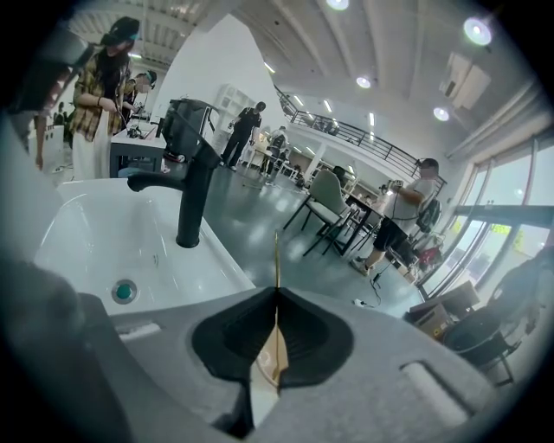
From the camera's point of view, is the point at (246, 178) or the point at (328, 262) farther away?
Answer: The point at (246, 178).
From the camera's point of view, is the point at (236, 280) or the point at (326, 272) farther away?
Answer: The point at (326, 272).
From the camera's point of view, is the point at (290, 247) or the point at (317, 281) farther away?
Answer: The point at (290, 247).
Between the point at (317, 281) and the point at (328, 262), how far is it?
Answer: 1.4 ft.
